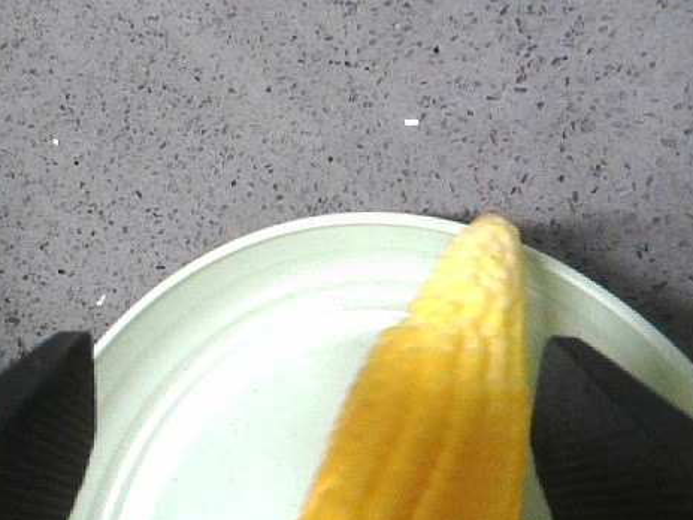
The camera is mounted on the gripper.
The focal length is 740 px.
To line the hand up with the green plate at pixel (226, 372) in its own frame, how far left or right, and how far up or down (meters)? Go 0.027 m left and 0.054 m down.
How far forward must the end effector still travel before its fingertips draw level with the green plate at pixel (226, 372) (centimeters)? 8.6 cm along the approach axis.
